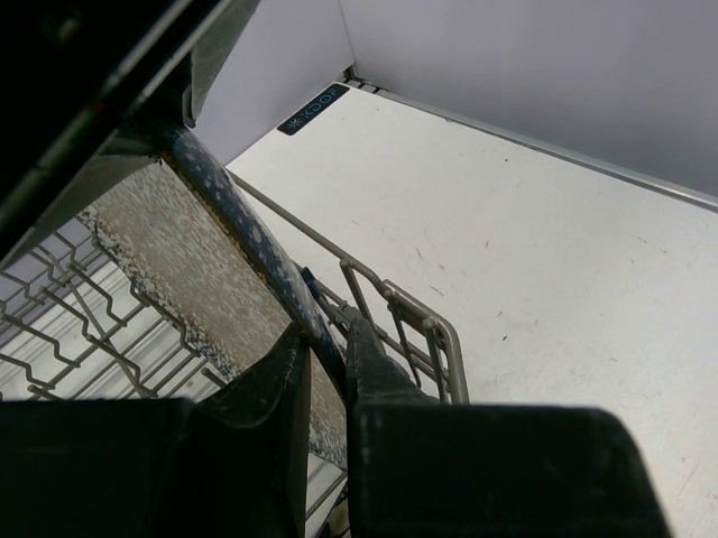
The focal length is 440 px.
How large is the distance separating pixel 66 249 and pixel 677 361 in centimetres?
56.9

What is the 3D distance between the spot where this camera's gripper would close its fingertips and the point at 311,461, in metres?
0.059

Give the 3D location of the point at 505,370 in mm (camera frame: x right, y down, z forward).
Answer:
(112, 71, 319)

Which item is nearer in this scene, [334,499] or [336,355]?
[336,355]

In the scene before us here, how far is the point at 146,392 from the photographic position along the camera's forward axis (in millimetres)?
356

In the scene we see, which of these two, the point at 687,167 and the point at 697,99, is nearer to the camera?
the point at 697,99

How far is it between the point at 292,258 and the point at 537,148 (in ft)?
0.877

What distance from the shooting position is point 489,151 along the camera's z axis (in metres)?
0.442

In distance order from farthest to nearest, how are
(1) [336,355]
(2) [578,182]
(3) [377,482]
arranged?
(2) [578,182] → (1) [336,355] → (3) [377,482]

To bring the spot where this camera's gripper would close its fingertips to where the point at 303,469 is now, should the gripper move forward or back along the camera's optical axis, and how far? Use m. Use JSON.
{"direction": "back", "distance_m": 0.065}

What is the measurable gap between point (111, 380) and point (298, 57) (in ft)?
1.443

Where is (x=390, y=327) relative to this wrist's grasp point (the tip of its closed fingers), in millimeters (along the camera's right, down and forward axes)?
(38, 28, 212)

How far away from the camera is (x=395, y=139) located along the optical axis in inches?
19.21

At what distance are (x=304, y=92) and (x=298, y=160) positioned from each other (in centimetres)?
14.9

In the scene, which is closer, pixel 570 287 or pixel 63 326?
pixel 570 287

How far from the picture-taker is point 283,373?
0.298 feet

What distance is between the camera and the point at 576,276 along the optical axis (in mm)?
345

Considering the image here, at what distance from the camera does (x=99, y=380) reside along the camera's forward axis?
39.2 cm

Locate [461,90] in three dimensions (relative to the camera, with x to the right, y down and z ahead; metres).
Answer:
(0.132, -0.217, 0.519)

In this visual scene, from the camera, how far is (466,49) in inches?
18.72

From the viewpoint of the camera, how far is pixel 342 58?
2.021 ft

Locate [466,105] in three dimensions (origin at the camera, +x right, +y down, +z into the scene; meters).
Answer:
(0.140, -0.203, 0.530)

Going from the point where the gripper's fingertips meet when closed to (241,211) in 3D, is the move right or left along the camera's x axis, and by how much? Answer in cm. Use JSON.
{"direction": "left", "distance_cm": 2.1}

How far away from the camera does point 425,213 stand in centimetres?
41.7

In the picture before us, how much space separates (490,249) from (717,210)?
178 mm

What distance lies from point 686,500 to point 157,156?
32.4cm

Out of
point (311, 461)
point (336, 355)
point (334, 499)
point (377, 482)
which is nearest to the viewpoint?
point (377, 482)
